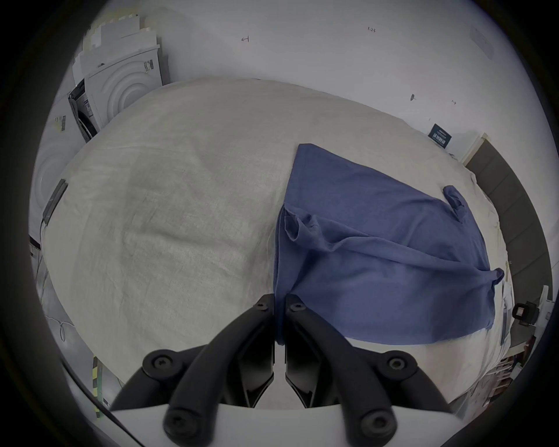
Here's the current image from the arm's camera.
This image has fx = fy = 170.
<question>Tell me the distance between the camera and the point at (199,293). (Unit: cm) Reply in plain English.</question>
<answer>Approximately 15.5 cm.</answer>
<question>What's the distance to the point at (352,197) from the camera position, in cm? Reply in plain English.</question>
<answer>Roughly 24.0 cm from the viewpoint.</answer>
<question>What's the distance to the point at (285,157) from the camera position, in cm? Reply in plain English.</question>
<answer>The camera is 27.6 cm from the point at (285,157).</answer>
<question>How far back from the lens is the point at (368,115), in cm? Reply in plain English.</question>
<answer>Maybe 51.7 cm.</answer>
